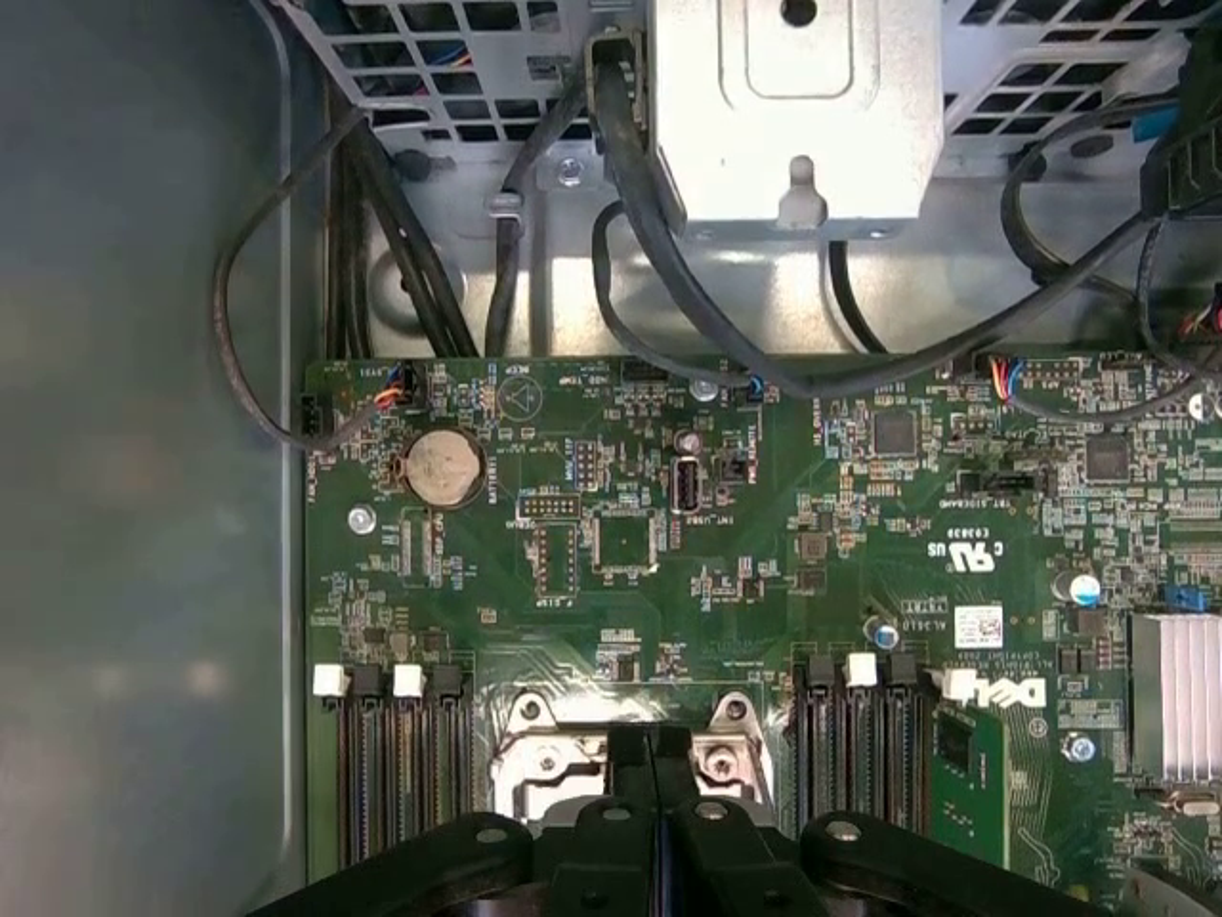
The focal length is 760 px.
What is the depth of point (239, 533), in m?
0.18
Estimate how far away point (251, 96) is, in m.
0.19
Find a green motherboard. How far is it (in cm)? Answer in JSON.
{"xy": [604, 539], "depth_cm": 20.7}
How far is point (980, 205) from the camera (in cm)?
22.2
